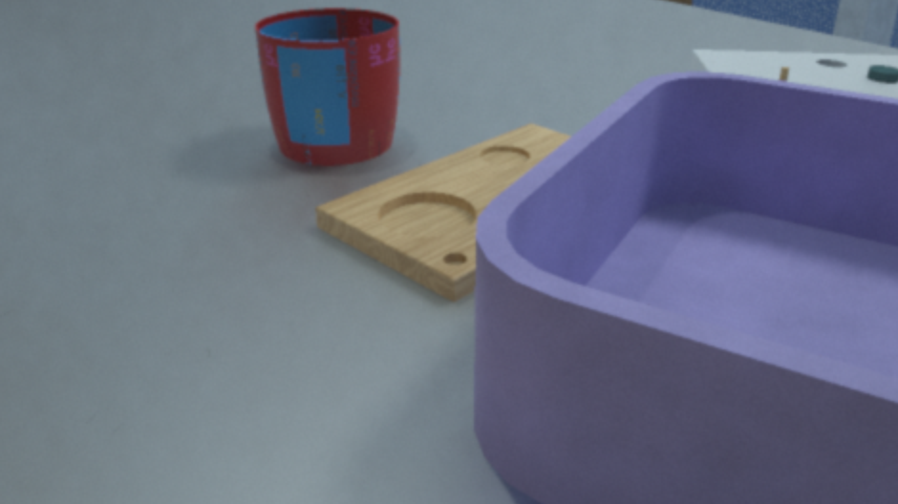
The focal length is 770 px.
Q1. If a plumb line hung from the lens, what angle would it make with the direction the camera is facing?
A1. 60 degrees

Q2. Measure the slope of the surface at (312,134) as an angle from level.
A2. 82 degrees

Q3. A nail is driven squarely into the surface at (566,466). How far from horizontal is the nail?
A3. 0 degrees

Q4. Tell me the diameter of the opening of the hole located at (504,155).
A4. 24 millimeters

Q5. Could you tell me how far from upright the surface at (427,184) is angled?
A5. 88 degrees

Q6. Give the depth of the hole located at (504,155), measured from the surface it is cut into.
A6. 3 millimeters

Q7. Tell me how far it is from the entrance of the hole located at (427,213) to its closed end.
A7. 5 millimeters

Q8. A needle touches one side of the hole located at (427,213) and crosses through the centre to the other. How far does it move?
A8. 40 millimeters

